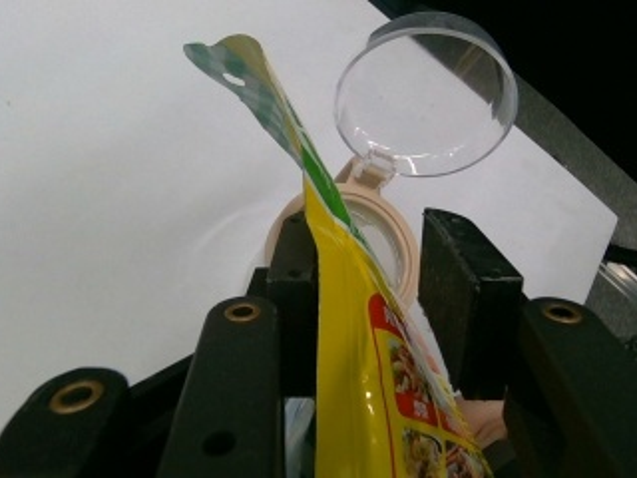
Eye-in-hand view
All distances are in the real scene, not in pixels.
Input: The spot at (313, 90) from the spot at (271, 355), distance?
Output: That's roughly 0.332 m.
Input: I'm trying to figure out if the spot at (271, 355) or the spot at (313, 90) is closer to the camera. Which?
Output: The spot at (271, 355) is closer to the camera.
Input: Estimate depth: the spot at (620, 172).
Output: Maybe 1.329 m.
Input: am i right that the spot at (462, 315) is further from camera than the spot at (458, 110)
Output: No.
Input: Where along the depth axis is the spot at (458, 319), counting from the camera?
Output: Roughly 0.082 m.
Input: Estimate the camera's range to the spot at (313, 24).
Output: That's 0.387 m.
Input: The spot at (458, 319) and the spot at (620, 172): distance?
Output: Looks like 1.570 m.
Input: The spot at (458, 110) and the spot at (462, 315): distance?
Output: Estimated: 0.143 m.
